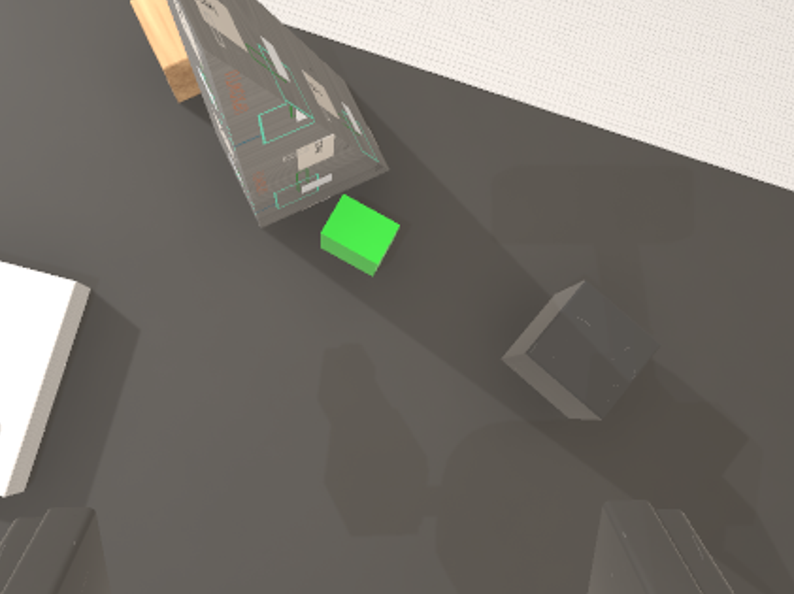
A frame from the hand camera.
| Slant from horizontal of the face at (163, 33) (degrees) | 0 |
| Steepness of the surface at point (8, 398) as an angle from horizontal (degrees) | 0 |
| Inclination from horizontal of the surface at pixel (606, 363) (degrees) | 0 |
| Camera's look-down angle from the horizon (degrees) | 79 |
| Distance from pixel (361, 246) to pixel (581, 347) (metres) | 0.10 |
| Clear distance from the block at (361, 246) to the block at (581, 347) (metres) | 0.07 |
